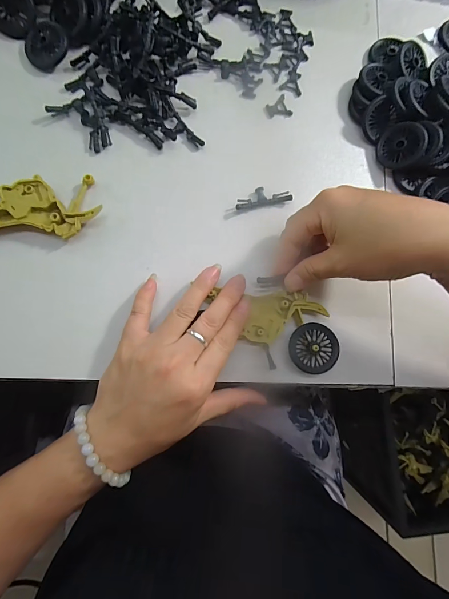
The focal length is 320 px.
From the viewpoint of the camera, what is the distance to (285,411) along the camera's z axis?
16.78 inches

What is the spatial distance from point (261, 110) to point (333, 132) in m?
0.069

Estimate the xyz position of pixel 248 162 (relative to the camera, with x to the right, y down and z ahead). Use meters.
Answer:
(0.021, -0.119, 0.275)

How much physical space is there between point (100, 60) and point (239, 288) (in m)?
0.224

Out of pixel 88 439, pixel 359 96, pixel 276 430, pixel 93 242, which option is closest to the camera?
pixel 88 439

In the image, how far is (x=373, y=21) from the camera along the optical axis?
310 mm

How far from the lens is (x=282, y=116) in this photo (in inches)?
11.24

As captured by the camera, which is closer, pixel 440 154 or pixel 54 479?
pixel 54 479

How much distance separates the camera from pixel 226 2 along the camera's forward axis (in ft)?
0.958

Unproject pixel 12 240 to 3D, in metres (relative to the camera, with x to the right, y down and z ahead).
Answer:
(-0.164, -0.045, 0.248)

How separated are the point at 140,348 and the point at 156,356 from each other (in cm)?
1.6

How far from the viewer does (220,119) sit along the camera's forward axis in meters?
0.278

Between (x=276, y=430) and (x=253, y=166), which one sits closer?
(x=253, y=166)

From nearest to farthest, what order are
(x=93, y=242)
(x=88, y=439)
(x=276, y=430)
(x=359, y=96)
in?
(x=88, y=439), (x=93, y=242), (x=359, y=96), (x=276, y=430)

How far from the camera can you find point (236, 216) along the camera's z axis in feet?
0.884

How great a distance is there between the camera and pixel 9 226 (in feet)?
0.806

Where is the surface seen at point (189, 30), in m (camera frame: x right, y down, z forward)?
(-0.030, -0.232, 0.276)

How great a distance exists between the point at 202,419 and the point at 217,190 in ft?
0.606

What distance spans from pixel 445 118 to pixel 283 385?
0.336m

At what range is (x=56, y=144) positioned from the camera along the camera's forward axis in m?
0.261

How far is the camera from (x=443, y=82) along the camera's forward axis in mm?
268

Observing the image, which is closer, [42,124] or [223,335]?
[223,335]

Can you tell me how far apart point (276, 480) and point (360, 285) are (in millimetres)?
269
